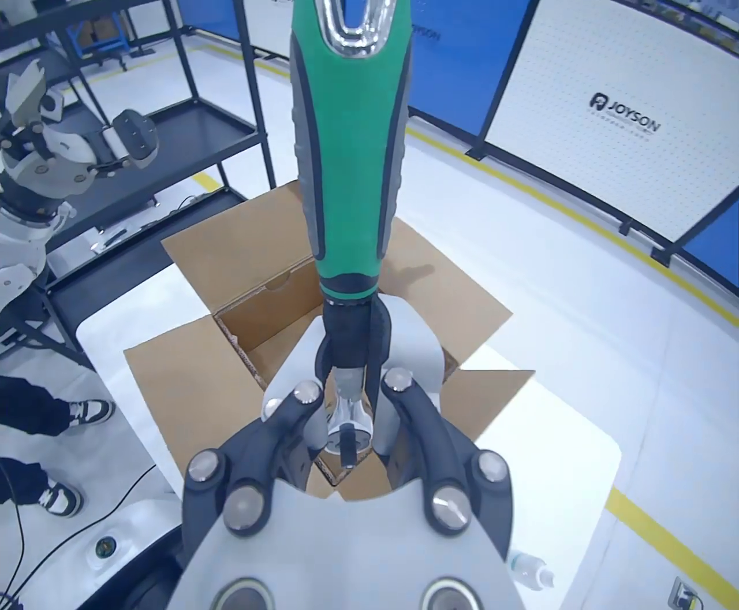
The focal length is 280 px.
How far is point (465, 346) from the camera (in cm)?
39.9
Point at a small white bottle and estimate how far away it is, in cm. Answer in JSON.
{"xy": [531, 569], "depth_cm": 33.5}
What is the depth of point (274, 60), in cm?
266.1
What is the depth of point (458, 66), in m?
1.878
